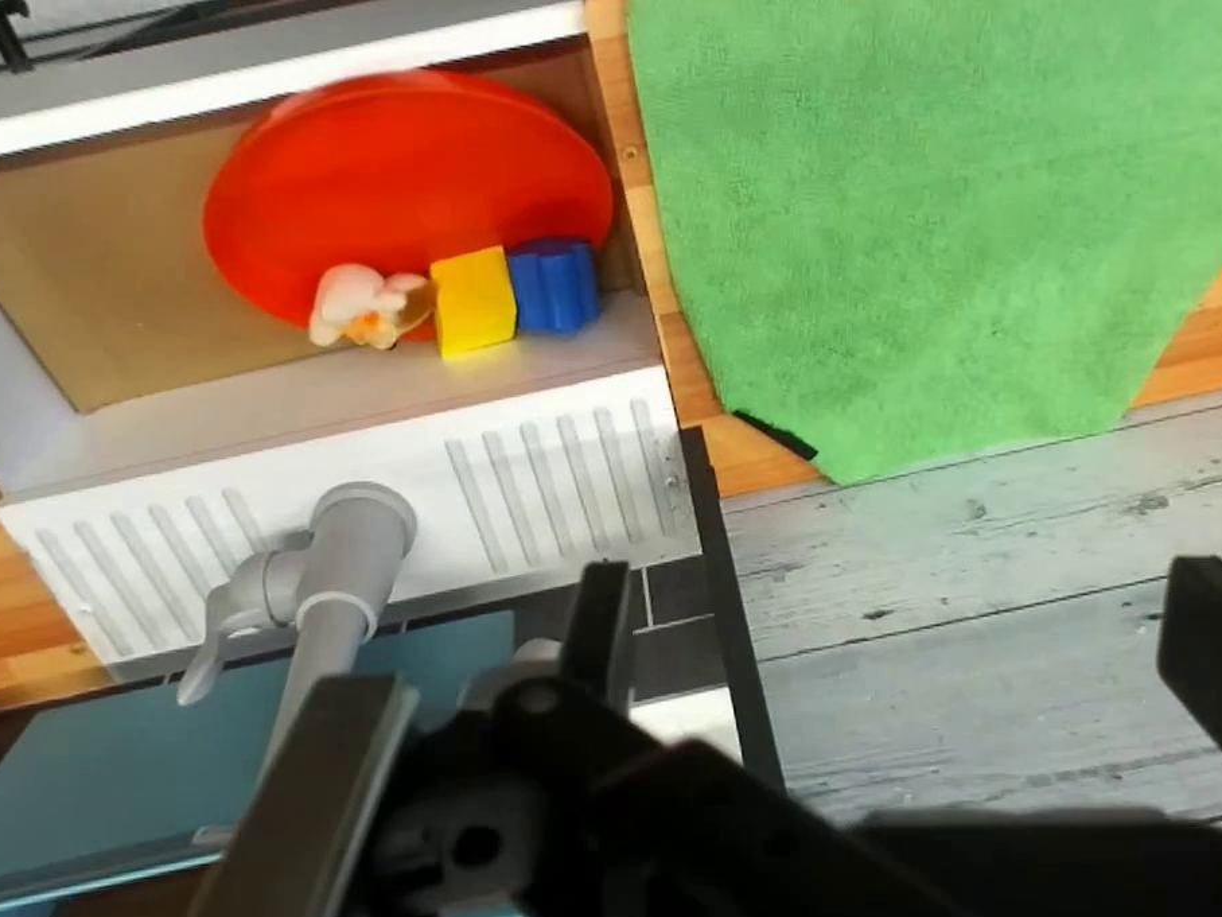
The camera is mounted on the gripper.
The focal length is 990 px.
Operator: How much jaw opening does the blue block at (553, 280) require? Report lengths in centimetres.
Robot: 4.1 cm.
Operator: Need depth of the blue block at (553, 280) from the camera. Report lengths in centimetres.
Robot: 50.1 cm.
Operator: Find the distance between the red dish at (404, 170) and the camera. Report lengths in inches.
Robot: 18.1 in.
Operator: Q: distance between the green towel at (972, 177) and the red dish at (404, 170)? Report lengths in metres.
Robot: 0.265 m.
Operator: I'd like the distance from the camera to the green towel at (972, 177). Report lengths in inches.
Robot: 18.2 in.
